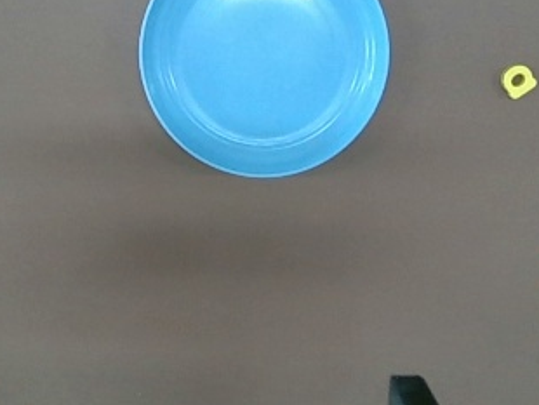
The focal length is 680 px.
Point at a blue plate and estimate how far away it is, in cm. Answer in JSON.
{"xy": [265, 51], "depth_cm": 55.1}
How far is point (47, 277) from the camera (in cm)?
60.1
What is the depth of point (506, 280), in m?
0.599
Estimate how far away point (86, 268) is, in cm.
59.9
